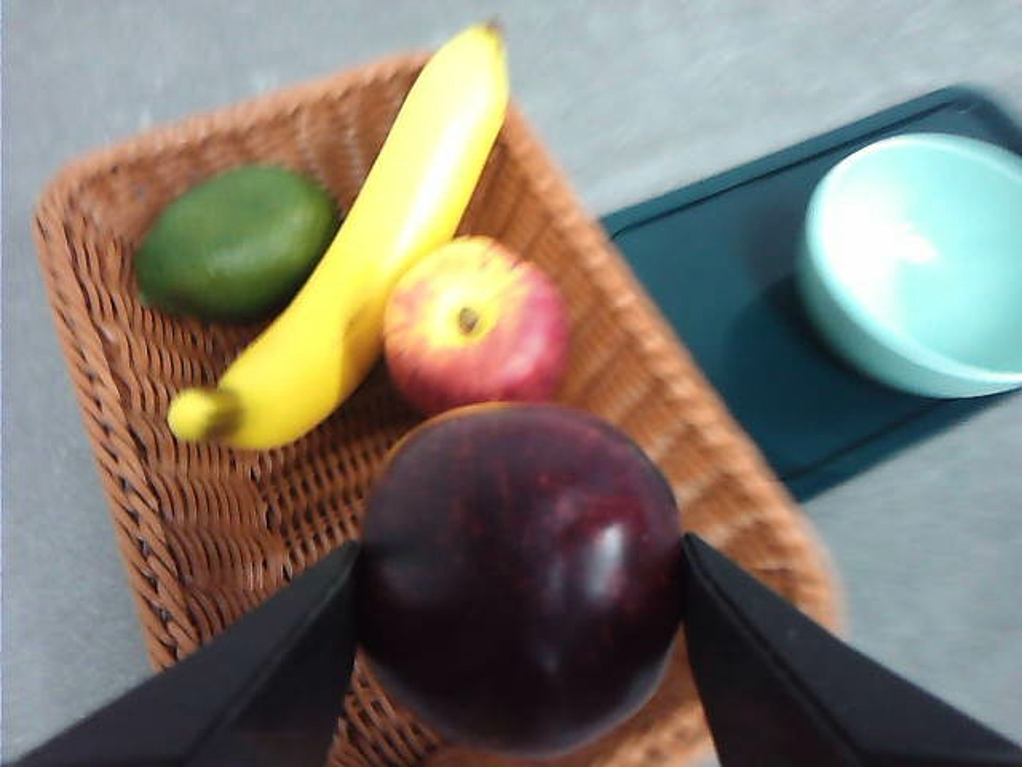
Input: what is distance of the teal bowl to the camera
Options: 68.2 cm | 36.2 cm
Output: 36.2 cm
Input: Camera distance of the plum?
Options: 17.7 cm | 55.2 cm | 10.0 cm | 31.2 cm
Output: 10.0 cm
Input: Before the grasp: does the green avocado fit within a 3 cm grip aperture?
Options: No | Yes
Output: No
Input: Between the red-and-yellow apple and the dark tray, which is further from where the shot was taken?
Options: the dark tray | the red-and-yellow apple
Output: the dark tray
